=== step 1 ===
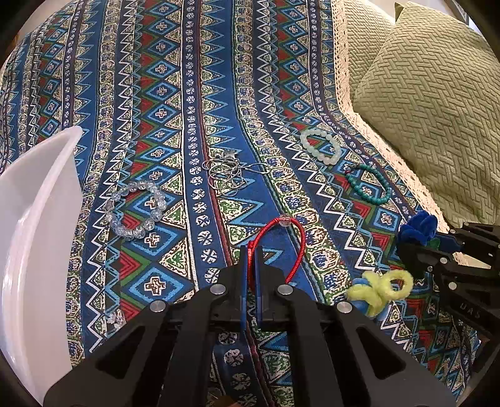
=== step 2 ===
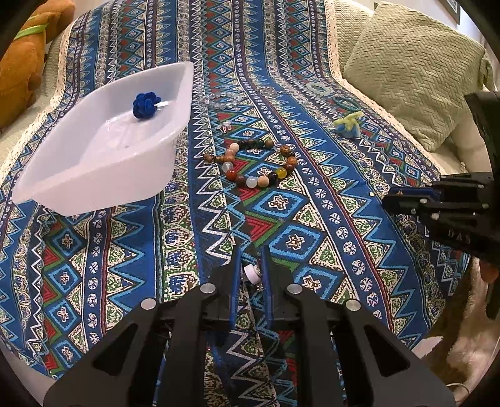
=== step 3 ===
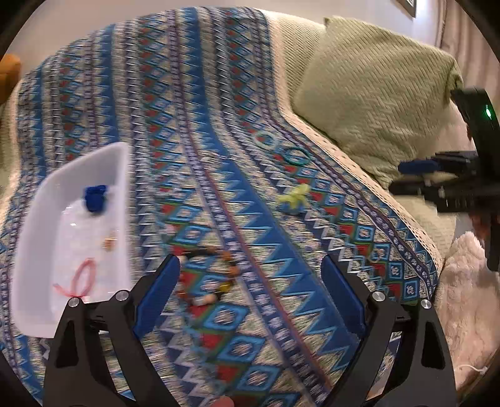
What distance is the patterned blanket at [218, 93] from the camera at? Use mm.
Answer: 397 mm
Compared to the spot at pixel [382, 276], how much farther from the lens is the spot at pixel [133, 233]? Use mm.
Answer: 38 mm
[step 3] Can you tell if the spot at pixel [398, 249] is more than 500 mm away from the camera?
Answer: nope
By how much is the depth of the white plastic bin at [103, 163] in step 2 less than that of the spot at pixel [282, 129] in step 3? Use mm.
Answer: 335 mm
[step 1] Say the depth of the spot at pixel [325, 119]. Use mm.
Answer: 273 mm
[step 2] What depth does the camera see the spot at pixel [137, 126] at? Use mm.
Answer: 242 mm
